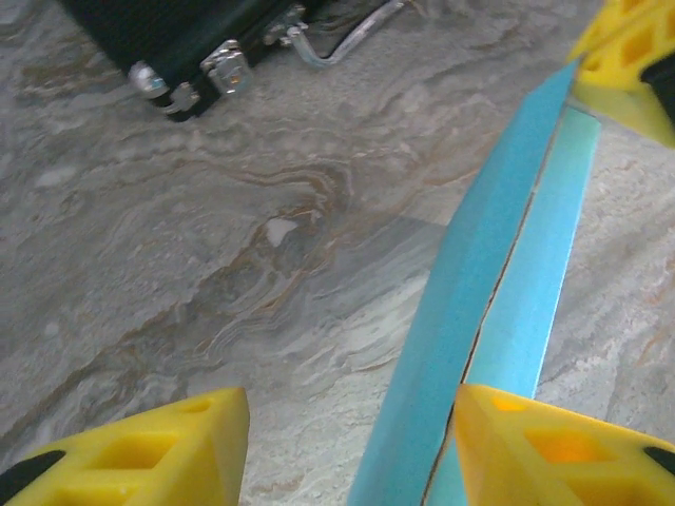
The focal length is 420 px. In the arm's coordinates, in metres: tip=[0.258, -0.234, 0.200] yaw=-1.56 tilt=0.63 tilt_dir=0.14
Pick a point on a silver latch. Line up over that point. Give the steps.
Silver latch: at (226, 67)
Spot straight below the gripper: (376, 357)
Gap right in the image ≈ -0.091 m
Gap up in the image ≈ 0.184 m
Image right, in the arm's axes = (cos(yaw), sin(yaw)) = (cos(-1.56), sin(-1.56)) = (0.011, -1.000)
Image up, in the arm's axes = (-sin(yaw), cos(yaw)) = (1.000, 0.011)
Move = gap right × image right + gap up × image up = -0.091 × (0.011, -1.000) + 0.184 × (1.000, 0.011) = (0.183, 0.093) m
Target = tip + move = (0.258, -0.234) + (0.183, 0.093) = (0.441, -0.141) m
Length of the move = √(0.183² + 0.093²) = 0.205 m
Lined up before the move (within 0.02 m)? 0.205 ≥ 0.02, so no
